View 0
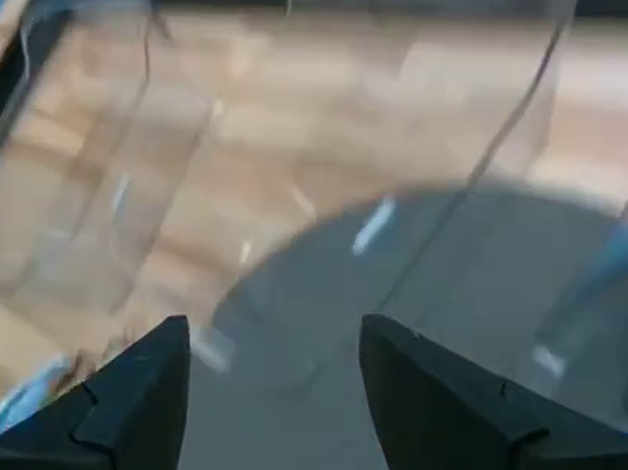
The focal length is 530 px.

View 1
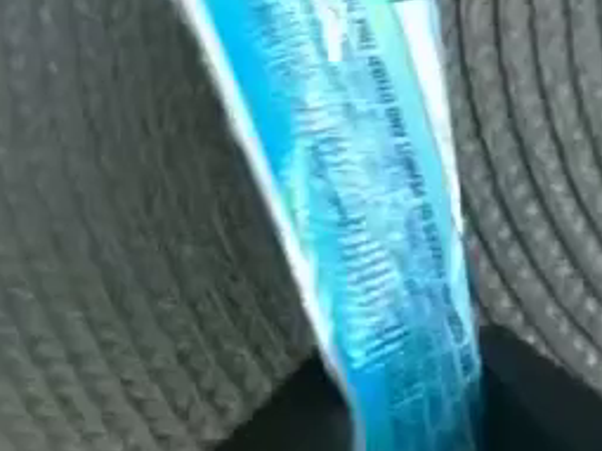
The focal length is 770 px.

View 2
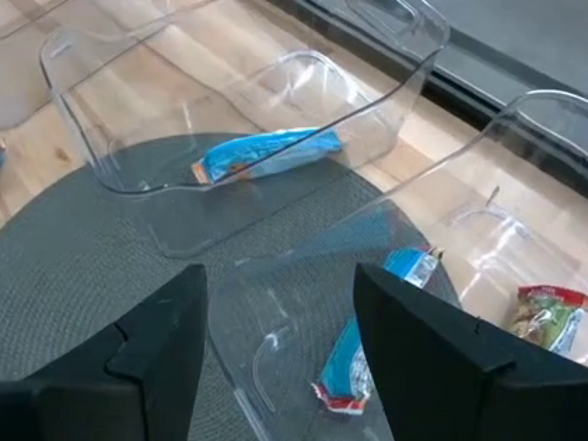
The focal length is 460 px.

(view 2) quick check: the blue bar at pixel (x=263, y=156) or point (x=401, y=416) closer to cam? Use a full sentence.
The blue bar at pixel (x=263, y=156) and point (x=401, y=416) differ in depth, and the closer of them is point (x=401, y=416).
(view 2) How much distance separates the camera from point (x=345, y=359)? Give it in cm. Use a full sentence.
Looking through the camera, point (x=345, y=359) is about 28.4 cm away.
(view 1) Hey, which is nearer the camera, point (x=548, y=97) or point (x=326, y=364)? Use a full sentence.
Between point (x=548, y=97) and point (x=326, y=364), the lens is nearest to point (x=326, y=364).
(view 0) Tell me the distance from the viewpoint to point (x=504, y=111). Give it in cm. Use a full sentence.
From where the picture was taken, point (x=504, y=111) is about 36.8 cm away.
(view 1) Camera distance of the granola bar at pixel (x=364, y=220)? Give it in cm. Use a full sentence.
The photo places the granola bar at pixel (x=364, y=220) at a depth of 8.3 cm.
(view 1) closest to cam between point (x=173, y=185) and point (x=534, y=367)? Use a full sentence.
Of point (x=534, y=367) and point (x=173, y=185), the one nearer the lens is point (x=534, y=367).
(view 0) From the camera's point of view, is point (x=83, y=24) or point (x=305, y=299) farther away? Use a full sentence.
Checking point (x=305, y=299) against point (x=83, y=24), the farther from the camera turns out to be point (x=83, y=24).
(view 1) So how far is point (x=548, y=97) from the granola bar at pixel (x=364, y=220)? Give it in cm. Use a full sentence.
Going straight from point (x=548, y=97) to the granola bar at pixel (x=364, y=220) covers 5.2 cm.
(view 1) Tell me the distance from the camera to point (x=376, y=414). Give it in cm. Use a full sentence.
The photo places point (x=376, y=414) at a depth of 8.3 cm.
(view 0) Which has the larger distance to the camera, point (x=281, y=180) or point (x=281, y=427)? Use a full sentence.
Between point (x=281, y=180) and point (x=281, y=427), the more distant from the lens is point (x=281, y=180).
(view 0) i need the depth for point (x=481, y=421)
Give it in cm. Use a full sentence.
The estimated depth of point (x=481, y=421) from the camera is 6.7 cm.
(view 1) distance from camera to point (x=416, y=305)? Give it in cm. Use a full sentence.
From where the picture was taken, point (x=416, y=305) is about 8.5 cm away.
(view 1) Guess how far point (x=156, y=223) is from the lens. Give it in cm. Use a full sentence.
The depth at point (x=156, y=223) is 12.6 cm.
